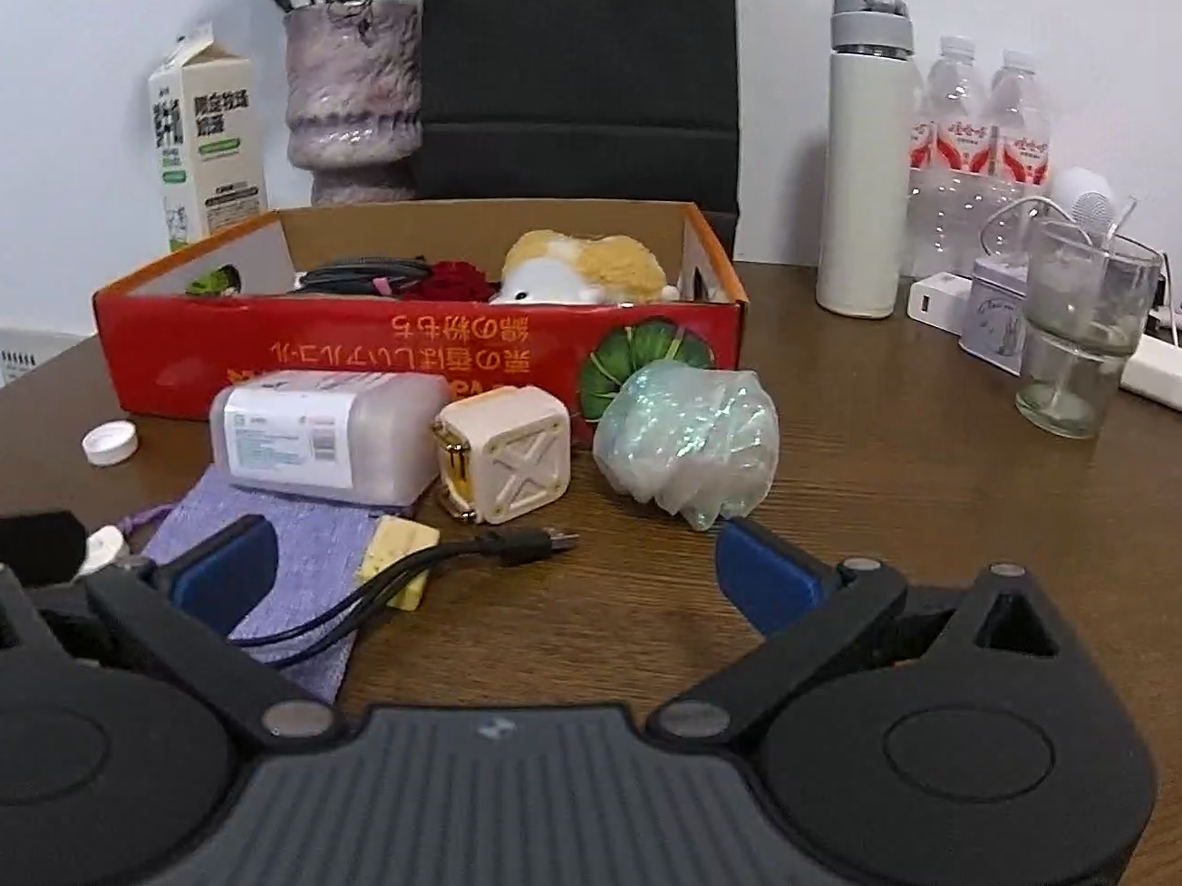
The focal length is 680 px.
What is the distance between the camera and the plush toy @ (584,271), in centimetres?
39.9 cm
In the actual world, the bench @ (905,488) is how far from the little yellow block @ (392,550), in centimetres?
21.6 cm
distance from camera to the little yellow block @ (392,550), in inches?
8.7 in
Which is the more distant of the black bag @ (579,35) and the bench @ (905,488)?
the black bag
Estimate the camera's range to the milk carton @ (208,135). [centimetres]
50.1 cm
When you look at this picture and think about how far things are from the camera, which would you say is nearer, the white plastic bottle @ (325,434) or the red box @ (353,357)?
the white plastic bottle
